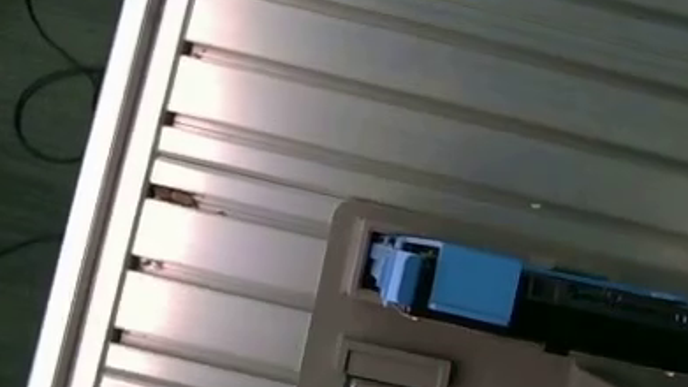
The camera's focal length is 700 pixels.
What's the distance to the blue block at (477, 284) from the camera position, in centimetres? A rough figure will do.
22
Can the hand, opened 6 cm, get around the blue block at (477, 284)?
Yes
